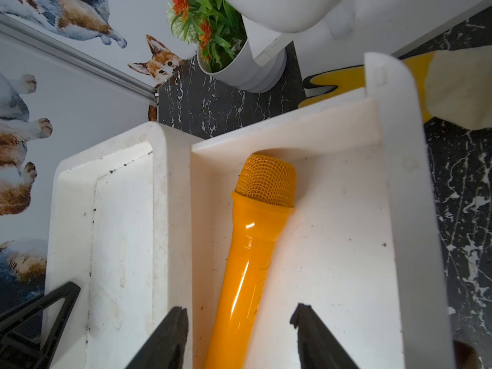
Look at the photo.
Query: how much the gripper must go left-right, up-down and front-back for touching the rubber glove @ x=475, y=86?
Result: 230 mm to the right, 82 mm up and 173 mm forward
